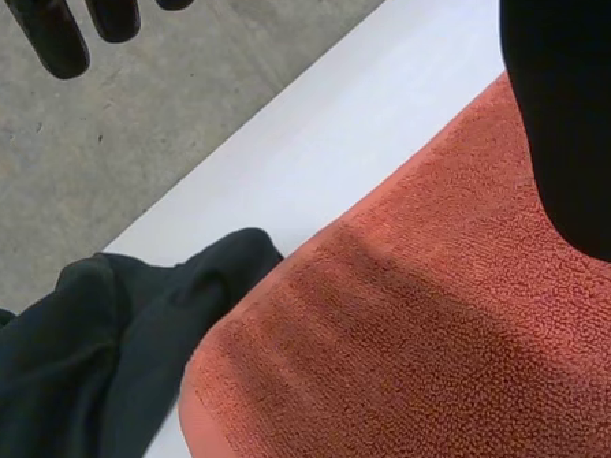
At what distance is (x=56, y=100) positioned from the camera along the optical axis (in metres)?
0.568

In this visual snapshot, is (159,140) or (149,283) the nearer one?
(149,283)

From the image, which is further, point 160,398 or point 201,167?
point 201,167

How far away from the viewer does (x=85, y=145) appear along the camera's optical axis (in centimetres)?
59.2

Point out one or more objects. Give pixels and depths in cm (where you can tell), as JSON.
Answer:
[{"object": "cloth", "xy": [424, 397]}, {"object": "dark garment", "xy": [41, 380], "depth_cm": 26.5}]

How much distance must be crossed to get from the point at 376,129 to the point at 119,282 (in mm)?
228

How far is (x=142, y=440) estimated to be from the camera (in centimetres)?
28.2

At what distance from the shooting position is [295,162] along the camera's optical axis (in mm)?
450

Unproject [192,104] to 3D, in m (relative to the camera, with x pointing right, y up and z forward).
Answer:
(-0.136, 0.150, 0.630)

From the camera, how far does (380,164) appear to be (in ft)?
1.169

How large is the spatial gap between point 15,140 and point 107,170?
0.335 feet

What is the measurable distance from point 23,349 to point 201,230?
8.61 inches

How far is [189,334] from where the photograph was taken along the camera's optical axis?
12.10 inches

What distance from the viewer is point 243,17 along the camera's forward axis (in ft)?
2.065

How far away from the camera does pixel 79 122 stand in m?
0.584

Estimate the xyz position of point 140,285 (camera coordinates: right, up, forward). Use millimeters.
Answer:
(-132, -45, 424)

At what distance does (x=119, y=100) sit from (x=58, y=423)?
0.416 m

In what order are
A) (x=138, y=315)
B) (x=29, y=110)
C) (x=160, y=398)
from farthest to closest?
(x=29, y=110)
(x=138, y=315)
(x=160, y=398)
